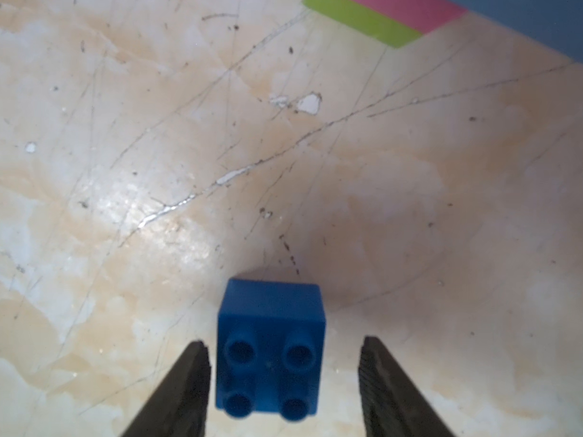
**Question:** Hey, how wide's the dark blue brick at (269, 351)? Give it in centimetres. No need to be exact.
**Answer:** Best guess: 3 centimetres.

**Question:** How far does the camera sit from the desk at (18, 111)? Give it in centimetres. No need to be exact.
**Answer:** About 10 centimetres from the camera.

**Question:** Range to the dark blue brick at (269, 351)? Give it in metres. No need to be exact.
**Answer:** It's roughly 0.09 metres from the lens.

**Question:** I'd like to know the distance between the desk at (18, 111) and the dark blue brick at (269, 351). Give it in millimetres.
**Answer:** That's roughly 103 millimetres.

